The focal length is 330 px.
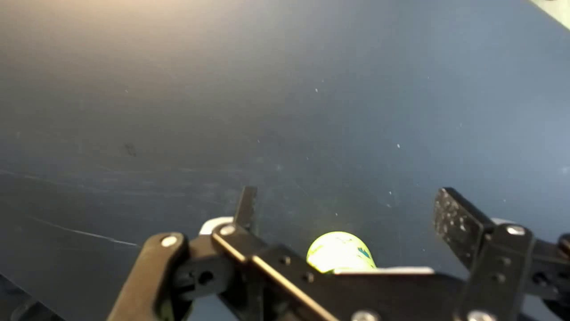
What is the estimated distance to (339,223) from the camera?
417 mm

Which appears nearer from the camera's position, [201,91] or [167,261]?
[167,261]

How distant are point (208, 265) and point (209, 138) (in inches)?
12.67

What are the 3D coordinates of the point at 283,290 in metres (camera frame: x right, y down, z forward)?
(-0.001, 0.032, 0.081)

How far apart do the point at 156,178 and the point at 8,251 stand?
26.1 centimetres

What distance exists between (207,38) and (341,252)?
0.30 metres

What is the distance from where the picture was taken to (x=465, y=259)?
0.13m

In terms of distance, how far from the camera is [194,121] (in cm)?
41.7

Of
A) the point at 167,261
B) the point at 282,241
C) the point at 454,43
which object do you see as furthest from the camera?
the point at 282,241

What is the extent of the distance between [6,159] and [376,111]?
50.5cm

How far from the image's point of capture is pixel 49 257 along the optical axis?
1.547 ft

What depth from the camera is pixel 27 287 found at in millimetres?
484

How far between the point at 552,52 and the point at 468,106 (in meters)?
0.10

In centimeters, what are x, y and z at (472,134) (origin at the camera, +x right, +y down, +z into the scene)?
(21.8, -3.3, 38.5)

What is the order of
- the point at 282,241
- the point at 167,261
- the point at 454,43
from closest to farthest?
the point at 167,261
the point at 454,43
the point at 282,241

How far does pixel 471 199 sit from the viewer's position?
1.301ft

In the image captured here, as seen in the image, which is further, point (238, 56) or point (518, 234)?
point (238, 56)

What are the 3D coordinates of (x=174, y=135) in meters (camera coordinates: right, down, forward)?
(-0.145, -0.035, 0.422)

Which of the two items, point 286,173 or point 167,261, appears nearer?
point 167,261

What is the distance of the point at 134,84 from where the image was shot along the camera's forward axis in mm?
418

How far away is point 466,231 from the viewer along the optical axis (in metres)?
0.13

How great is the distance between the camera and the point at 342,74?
1.277 ft

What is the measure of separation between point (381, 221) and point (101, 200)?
376 mm
